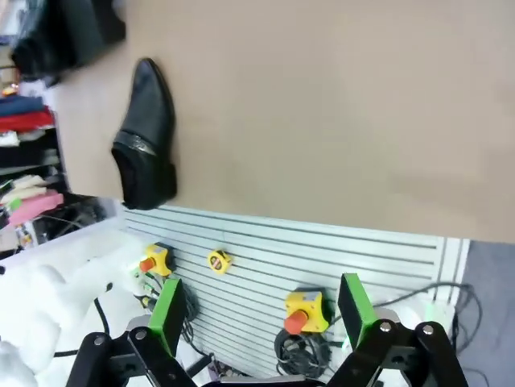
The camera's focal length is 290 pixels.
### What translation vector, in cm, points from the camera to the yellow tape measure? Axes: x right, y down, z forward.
(-9.5, 15.4, 71.2)

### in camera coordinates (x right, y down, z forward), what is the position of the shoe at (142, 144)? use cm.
(-19.4, -8.9, 46.1)

